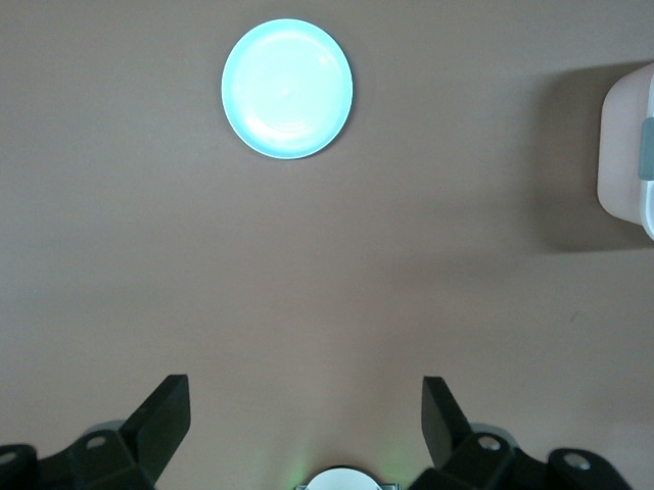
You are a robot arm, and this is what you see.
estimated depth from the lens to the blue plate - 56.0 centimetres
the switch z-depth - Can't see any switch
